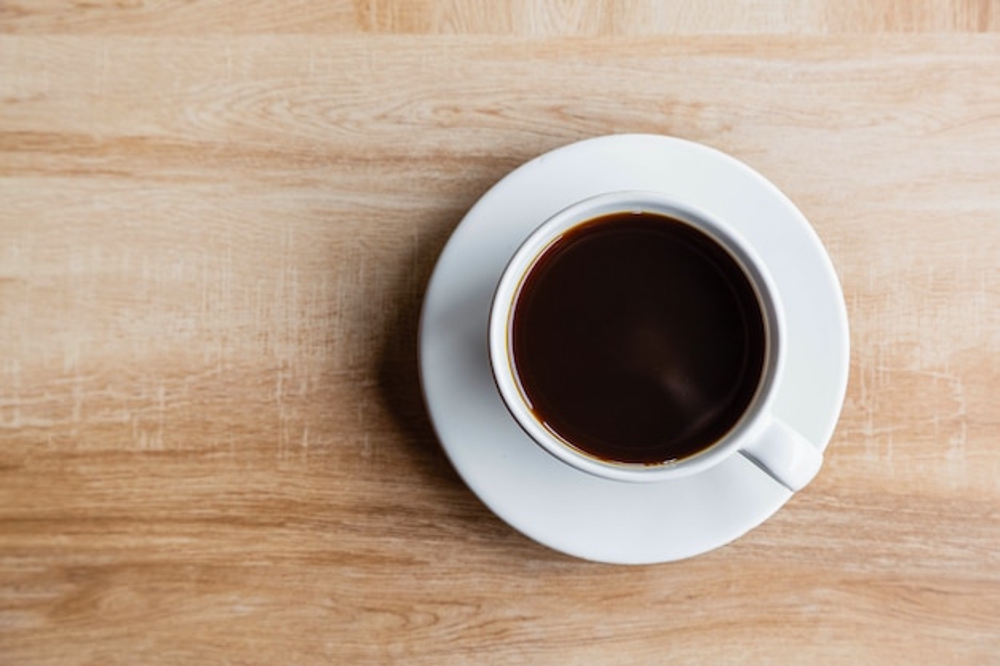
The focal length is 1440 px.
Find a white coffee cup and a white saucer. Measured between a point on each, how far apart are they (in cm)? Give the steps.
White coffee cup: pixel (751, 422), depth: about 43.8 cm
White saucer: pixel (571, 489), depth: about 48.2 cm
Difference across the image: about 5.9 cm
Depth difference = 48.2 - 43.8 = 4.4 cm
Total distance = sqrt(difference across the image^2 + depth difference^2) = sqrt(5.9^2 + 4.4^2) = 7.4 cm
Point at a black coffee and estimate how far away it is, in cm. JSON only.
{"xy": [636, 337], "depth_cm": 45.9}
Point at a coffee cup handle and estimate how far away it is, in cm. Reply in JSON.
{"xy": [785, 455], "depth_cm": 43.1}
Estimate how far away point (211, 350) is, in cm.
51.8
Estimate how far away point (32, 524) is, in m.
0.518
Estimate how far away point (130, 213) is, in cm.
52.1
